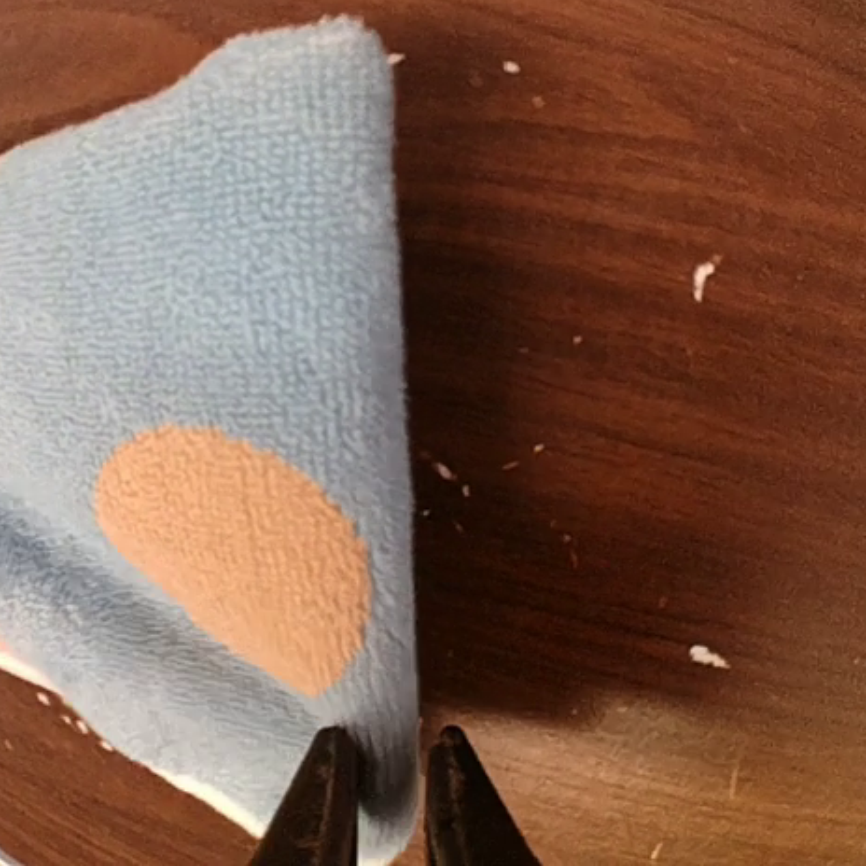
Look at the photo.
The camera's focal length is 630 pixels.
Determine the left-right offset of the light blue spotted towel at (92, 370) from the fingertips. It comes to 5.1 cm to the left.
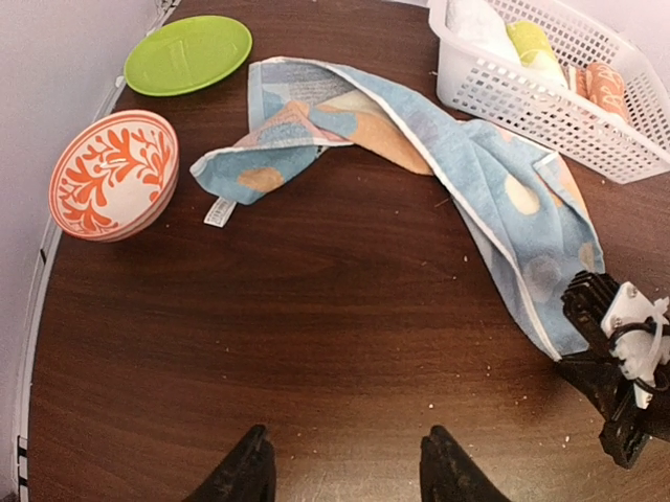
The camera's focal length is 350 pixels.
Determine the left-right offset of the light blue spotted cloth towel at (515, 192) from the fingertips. It comes to 15.6 cm to the right.
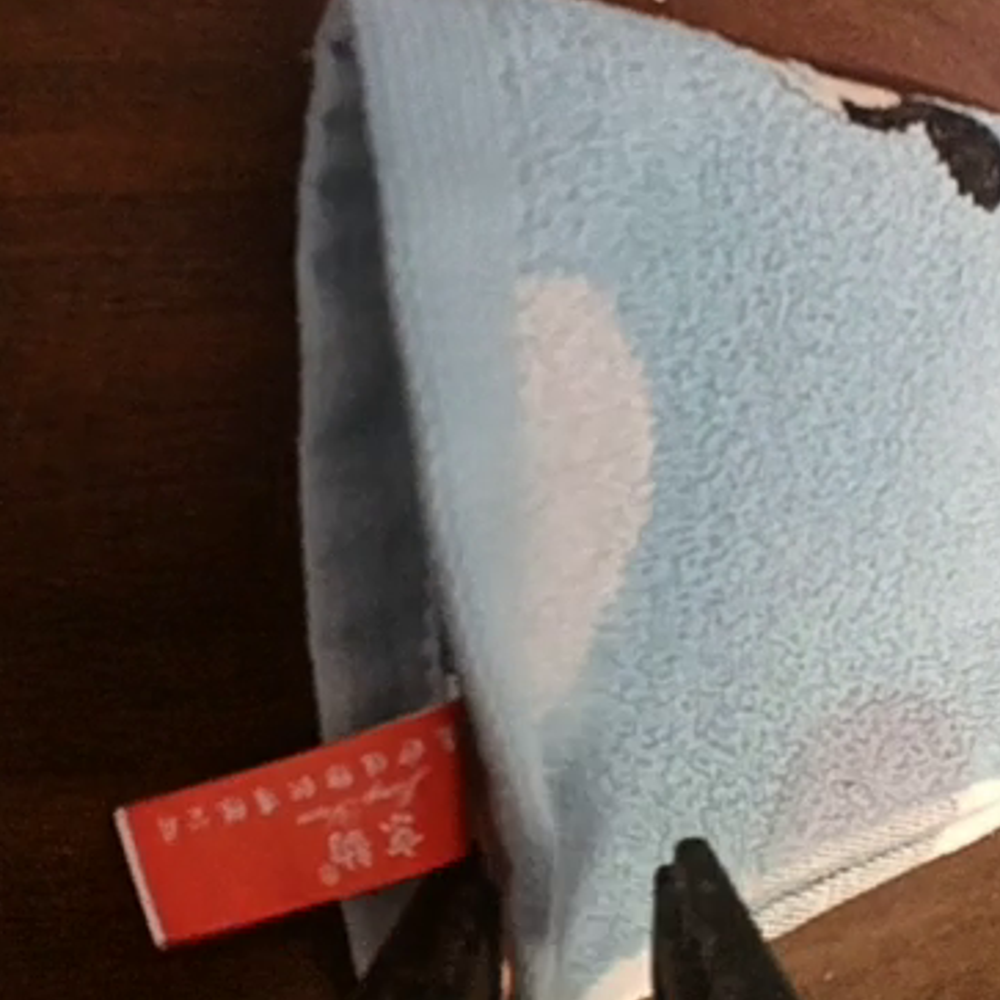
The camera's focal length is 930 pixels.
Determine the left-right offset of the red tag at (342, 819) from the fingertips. It comes to 2.2 cm to the left.
